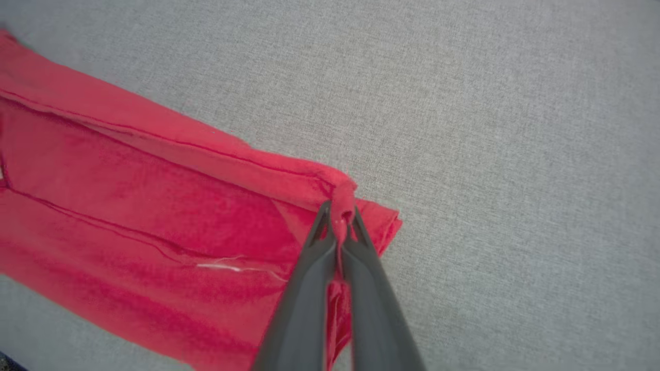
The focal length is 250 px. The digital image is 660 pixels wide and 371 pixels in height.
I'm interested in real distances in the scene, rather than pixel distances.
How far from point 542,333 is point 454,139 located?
129mm

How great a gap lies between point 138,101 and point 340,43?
0.16 meters

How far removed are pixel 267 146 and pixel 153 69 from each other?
0.389ft

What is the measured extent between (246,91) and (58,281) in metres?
0.18

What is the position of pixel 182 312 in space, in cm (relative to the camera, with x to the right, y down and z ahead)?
(-9.1, 7.9, 15.5)

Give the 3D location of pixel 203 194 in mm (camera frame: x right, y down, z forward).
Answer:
(-84, 6, 170)

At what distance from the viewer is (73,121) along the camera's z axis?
0.603 ft

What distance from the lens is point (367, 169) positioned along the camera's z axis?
16.9cm

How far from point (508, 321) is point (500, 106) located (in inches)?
5.60

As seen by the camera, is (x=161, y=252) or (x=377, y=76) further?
(x=377, y=76)

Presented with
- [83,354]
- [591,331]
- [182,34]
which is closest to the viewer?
[591,331]

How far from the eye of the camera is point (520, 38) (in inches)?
7.68

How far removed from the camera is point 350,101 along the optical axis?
182 millimetres

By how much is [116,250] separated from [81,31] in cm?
20.5

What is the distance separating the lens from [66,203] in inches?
6.87

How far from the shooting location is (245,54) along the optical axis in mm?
196

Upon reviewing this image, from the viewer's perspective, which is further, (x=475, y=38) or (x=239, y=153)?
(x=475, y=38)

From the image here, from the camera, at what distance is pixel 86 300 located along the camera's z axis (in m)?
0.16

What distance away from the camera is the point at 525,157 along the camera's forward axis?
16.8cm

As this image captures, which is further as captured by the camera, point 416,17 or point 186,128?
point 416,17

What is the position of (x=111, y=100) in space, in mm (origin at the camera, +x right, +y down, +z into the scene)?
(-161, -63, 183)

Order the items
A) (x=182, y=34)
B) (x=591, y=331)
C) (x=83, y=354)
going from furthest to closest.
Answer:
1. (x=182, y=34)
2. (x=83, y=354)
3. (x=591, y=331)

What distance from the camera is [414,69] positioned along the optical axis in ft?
0.61
